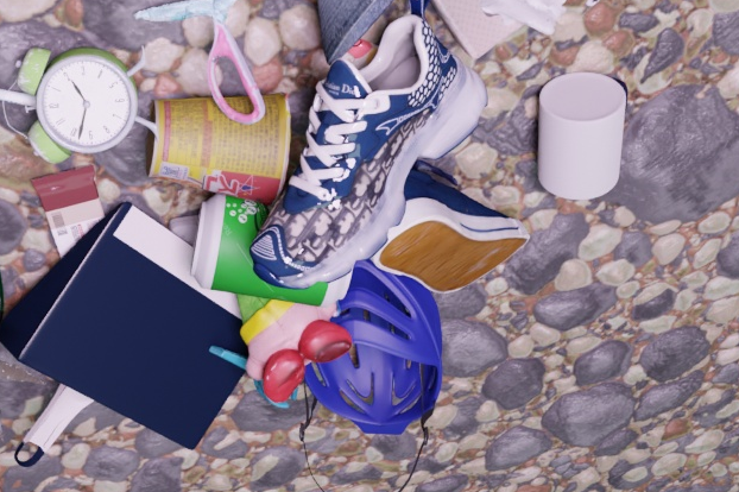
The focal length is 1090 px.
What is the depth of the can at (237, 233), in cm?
98.9
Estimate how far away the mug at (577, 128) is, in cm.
106.4
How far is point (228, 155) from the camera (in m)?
0.887
